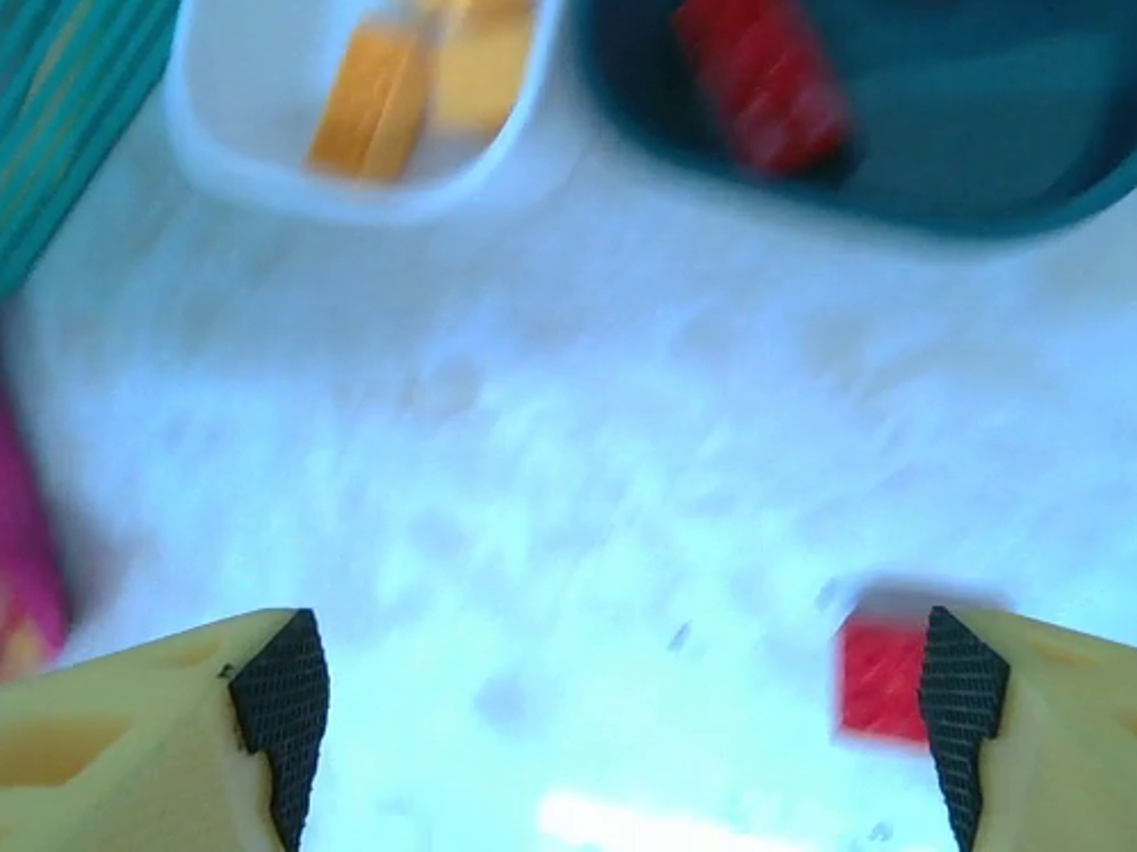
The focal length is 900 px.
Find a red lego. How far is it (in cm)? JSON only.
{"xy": [882, 677], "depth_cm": 25.6}
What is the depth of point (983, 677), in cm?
8.0
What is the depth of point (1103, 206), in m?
0.203
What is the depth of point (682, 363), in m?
0.309
